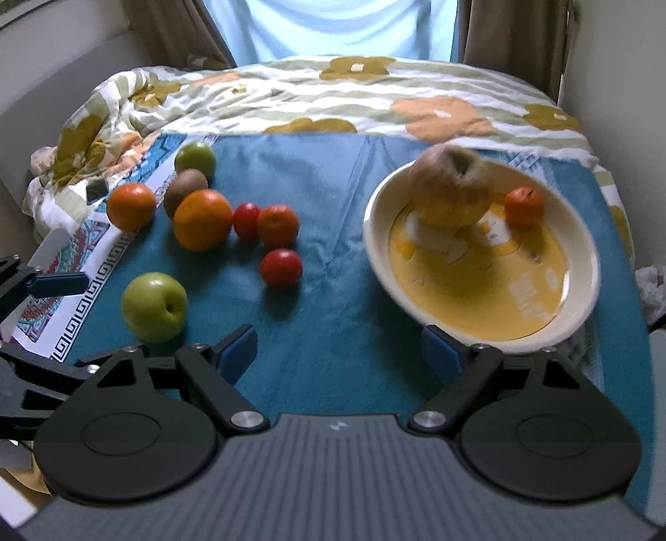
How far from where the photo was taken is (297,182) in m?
0.330

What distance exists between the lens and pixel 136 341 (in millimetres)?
220

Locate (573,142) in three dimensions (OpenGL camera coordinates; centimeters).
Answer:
(64.9, 31.0, -62.0)

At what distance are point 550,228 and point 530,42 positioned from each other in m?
1.338

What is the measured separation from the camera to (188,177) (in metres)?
0.292

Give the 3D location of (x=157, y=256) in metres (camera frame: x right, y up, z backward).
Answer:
(-0.183, 0.000, -0.280)

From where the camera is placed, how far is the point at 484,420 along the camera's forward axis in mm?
52

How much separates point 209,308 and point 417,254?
0.176 meters

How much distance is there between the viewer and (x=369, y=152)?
352 millimetres

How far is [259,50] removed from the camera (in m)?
1.413

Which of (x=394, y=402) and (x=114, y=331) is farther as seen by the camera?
(x=114, y=331)

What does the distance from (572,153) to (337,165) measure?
2.226 ft

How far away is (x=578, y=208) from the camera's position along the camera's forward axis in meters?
0.265

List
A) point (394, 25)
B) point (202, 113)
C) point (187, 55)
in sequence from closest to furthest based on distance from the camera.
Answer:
point (202, 113) → point (394, 25) → point (187, 55)

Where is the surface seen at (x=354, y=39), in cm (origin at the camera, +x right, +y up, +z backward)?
(9.4, 110.0, -129.2)

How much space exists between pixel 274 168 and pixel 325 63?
1.013 meters

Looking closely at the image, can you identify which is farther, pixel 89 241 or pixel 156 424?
pixel 89 241

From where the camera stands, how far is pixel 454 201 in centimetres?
21.5

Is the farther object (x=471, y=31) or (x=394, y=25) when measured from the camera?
(x=394, y=25)

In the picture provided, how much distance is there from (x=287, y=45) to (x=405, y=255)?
1.628 meters

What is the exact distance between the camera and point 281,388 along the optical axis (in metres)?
0.192

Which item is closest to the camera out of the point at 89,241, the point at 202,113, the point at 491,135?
the point at 89,241

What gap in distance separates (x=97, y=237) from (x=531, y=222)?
488 millimetres
